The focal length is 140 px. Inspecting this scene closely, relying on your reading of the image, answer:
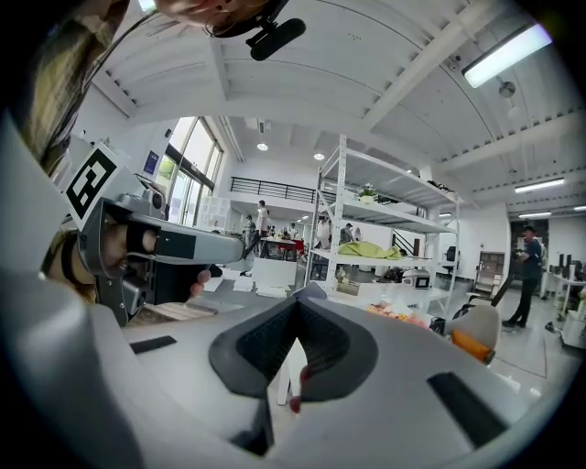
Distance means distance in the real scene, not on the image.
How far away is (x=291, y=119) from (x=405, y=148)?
1.86m

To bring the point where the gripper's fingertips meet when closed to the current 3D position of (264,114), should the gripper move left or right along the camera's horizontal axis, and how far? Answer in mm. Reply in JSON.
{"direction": "left", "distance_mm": 411}

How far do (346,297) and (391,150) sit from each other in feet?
7.45

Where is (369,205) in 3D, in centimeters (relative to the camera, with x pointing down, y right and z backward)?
(-20.4, 59.1, -101.3)

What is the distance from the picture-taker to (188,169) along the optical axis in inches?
161.98

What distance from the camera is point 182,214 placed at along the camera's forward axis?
4366 millimetres

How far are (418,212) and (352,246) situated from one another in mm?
1701

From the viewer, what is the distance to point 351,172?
135.0 cm

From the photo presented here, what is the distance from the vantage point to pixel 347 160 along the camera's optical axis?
1.13 meters

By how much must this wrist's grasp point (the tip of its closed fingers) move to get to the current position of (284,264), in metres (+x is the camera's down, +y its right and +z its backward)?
(0.540, -0.184, -2.338)

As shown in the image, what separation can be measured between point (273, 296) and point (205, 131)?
6.84m

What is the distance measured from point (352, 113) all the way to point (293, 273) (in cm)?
275.2

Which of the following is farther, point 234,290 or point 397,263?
point 234,290

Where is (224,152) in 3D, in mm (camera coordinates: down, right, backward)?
(-4294, -3818, -6486)

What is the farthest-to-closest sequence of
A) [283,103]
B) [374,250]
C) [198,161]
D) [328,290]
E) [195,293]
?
1. [198,161]
2. [283,103]
3. [374,250]
4. [328,290]
5. [195,293]

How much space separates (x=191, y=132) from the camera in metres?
3.61

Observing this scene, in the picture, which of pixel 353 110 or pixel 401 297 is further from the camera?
pixel 353 110

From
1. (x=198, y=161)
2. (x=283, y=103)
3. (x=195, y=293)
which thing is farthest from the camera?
(x=198, y=161)

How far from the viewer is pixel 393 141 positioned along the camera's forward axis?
168.9 centimetres

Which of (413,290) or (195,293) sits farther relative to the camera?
(413,290)

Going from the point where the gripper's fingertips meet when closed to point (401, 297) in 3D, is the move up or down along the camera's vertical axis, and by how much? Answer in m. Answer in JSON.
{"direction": "down", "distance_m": 0.666}

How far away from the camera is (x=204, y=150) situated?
16.242 feet

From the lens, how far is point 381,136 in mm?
1662

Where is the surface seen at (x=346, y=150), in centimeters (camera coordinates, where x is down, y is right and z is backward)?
(-65.9, 42.2, -100.2)

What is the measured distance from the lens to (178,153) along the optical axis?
3.33 metres

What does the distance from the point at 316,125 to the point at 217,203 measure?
16.785 ft

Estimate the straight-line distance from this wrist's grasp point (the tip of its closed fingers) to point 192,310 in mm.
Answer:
1846
